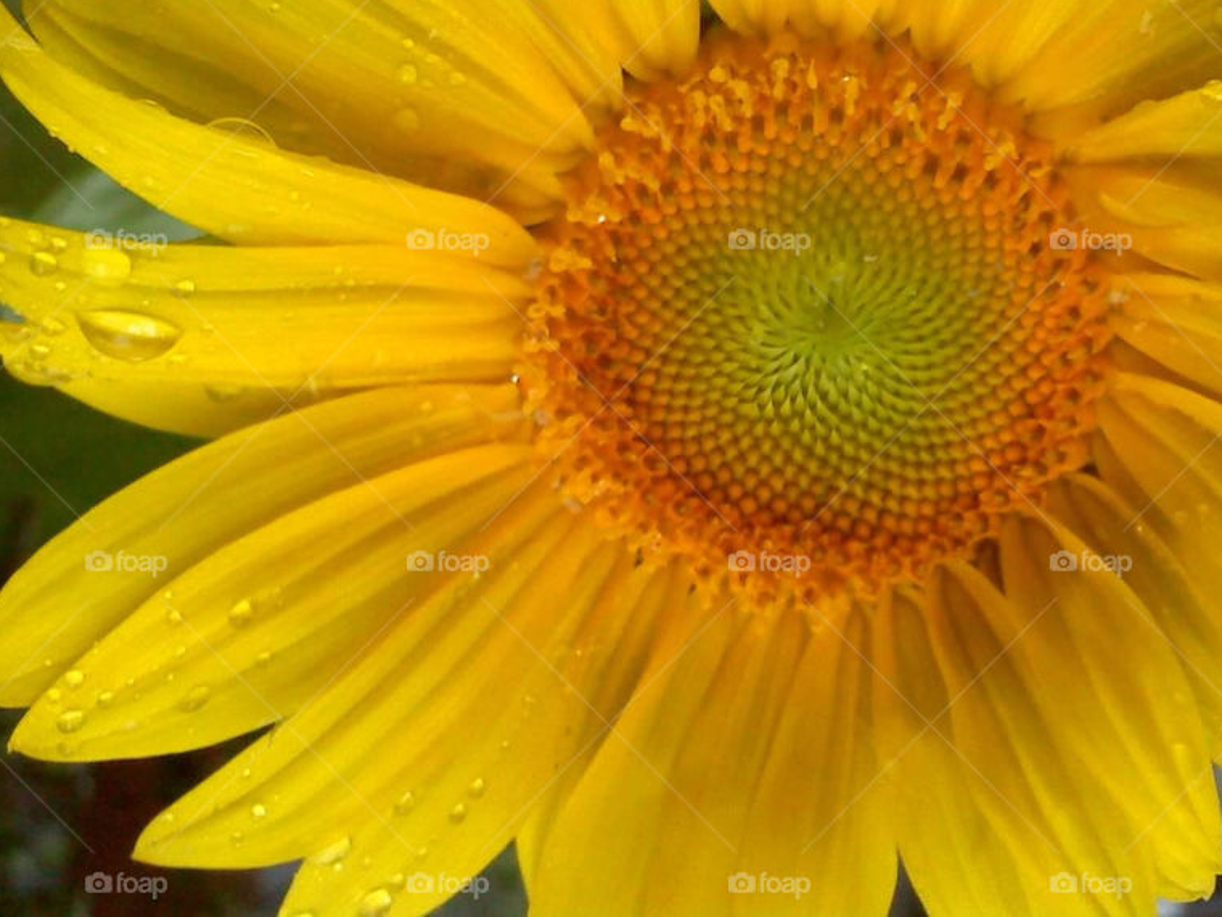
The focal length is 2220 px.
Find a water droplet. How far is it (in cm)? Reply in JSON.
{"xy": [127, 335], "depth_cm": 22.7}
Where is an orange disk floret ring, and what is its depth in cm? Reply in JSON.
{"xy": [816, 317], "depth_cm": 25.2}
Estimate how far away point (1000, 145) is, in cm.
24.7
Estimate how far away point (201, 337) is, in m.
0.231
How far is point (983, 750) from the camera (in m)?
0.250
